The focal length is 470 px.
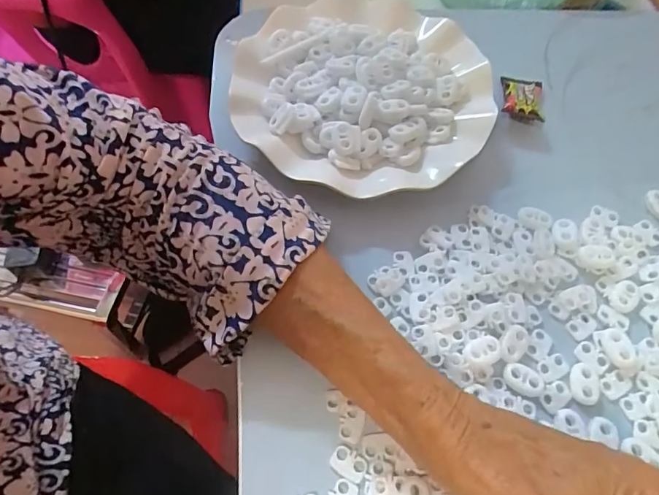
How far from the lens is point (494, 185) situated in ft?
1.030

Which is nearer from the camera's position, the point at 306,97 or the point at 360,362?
the point at 360,362

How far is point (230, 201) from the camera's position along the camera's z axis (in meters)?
0.242

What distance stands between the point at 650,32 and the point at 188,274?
42.5cm

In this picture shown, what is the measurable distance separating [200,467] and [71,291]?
559 millimetres

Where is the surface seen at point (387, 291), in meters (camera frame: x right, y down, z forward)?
(0.035, 0.026, 0.281)

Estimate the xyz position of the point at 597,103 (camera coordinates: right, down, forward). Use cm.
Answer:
(21.0, -11.3, 36.2)

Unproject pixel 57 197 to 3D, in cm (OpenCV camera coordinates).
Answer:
(-12.9, -2.4, 21.9)

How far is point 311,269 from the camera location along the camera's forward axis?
0.233m

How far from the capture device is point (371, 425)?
24.6cm

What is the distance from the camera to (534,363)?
10.41 inches

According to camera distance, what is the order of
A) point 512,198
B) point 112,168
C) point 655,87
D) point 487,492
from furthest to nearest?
point 655,87 > point 512,198 > point 112,168 > point 487,492

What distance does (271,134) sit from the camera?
1.023ft

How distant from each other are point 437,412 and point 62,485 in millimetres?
277

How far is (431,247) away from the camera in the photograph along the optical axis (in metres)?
0.293

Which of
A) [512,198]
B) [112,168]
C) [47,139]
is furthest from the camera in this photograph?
[512,198]

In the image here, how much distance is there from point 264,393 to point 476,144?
209mm

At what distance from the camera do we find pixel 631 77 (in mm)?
370

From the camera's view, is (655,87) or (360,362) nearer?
(360,362)

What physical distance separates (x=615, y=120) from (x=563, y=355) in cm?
20.3

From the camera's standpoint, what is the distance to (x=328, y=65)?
33.8 centimetres

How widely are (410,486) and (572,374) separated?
0.363 ft

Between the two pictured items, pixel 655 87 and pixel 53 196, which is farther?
pixel 655 87
